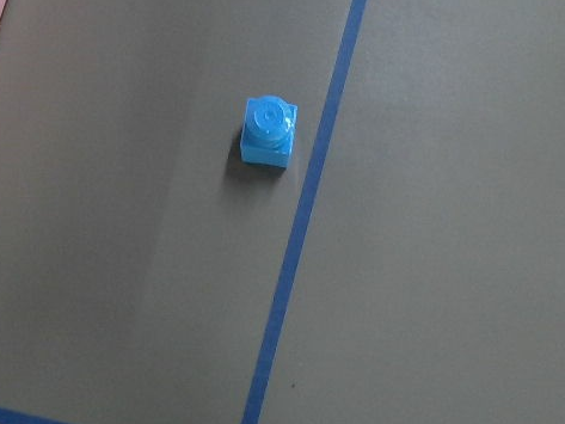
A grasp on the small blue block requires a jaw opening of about 2.9 cm.
